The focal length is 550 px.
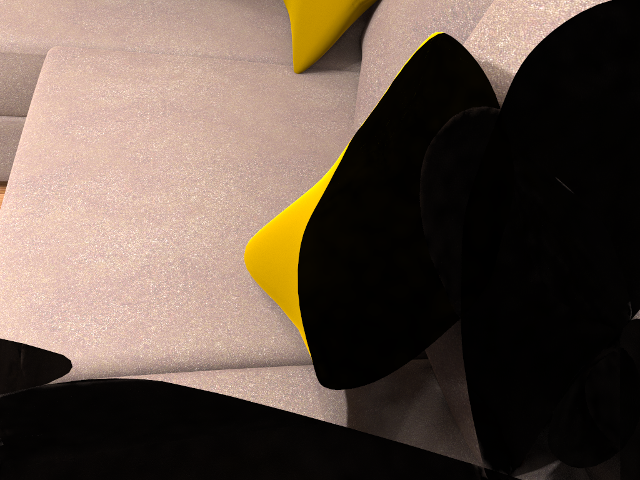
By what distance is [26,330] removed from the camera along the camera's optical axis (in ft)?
2.90

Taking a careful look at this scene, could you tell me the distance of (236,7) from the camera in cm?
174

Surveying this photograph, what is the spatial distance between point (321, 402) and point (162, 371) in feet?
0.87

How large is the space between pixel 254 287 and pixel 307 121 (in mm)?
562

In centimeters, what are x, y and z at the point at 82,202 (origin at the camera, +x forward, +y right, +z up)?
(107, -46, 7)

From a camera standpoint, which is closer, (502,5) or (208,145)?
(502,5)

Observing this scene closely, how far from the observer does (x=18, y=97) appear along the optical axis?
1.56 metres

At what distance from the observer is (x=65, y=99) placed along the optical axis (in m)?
1.30

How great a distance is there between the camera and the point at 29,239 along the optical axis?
1002 millimetres

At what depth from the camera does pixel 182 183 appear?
44.9 inches

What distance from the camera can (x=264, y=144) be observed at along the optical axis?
50.8 inches

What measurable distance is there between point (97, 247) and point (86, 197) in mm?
135

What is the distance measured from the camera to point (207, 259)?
3.38 ft

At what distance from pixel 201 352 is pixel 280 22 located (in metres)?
1.21

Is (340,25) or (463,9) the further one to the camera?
(340,25)

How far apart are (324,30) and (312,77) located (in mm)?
135

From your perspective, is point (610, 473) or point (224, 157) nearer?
point (610, 473)

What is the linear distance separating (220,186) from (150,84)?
0.42 meters

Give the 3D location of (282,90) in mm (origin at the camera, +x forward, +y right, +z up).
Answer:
(1500, -101, 405)

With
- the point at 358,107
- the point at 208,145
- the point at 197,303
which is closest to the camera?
the point at 197,303

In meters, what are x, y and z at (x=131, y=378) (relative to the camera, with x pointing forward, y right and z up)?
(0.87, -0.30, -0.22)

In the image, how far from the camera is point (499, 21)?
3.12ft

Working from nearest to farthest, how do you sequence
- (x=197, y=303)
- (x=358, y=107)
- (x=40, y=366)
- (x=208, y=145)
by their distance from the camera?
(x=197, y=303), (x=40, y=366), (x=208, y=145), (x=358, y=107)
